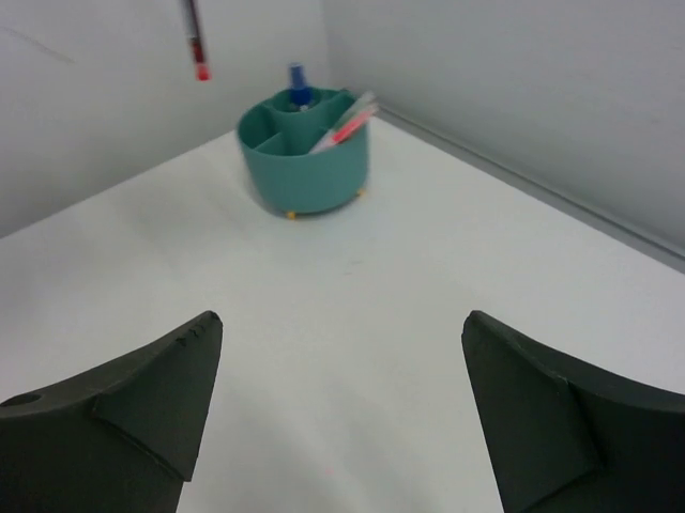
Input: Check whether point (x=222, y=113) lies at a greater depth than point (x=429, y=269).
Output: Yes
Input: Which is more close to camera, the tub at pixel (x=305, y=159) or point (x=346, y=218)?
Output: The tub at pixel (x=305, y=159)
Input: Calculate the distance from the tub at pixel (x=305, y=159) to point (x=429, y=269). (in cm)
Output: 16.9 centimeters
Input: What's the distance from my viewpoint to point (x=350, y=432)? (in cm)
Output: 32.5 centimeters
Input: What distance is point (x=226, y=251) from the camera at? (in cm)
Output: 47.5 centimeters
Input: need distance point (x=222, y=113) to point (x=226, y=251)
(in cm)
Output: 35.8 centimeters
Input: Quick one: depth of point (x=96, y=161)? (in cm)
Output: 63.7 centimeters
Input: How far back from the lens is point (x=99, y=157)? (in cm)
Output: 63.7 centimeters
